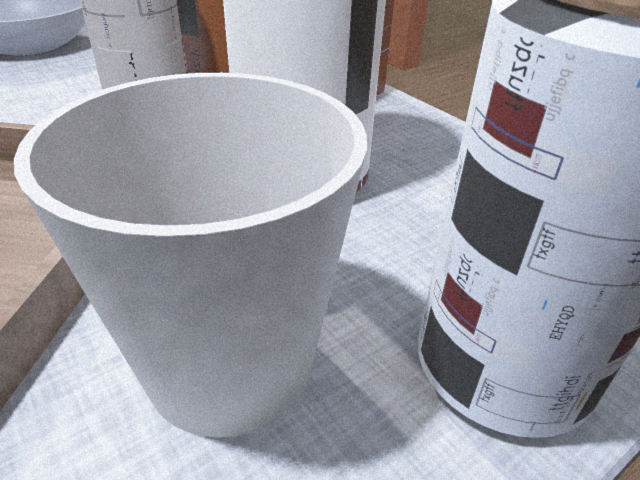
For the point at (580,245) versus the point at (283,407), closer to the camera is the point at (580,245).
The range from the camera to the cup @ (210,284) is 4.0 inches.
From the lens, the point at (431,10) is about 150.7 inches away.
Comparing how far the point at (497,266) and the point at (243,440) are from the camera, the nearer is the point at (497,266).
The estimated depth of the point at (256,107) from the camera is 6.1 inches.
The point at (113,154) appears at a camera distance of 5.8 inches.
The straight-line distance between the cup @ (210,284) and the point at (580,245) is 3.1 inches.
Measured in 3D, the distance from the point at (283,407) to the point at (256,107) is 3.7 inches.
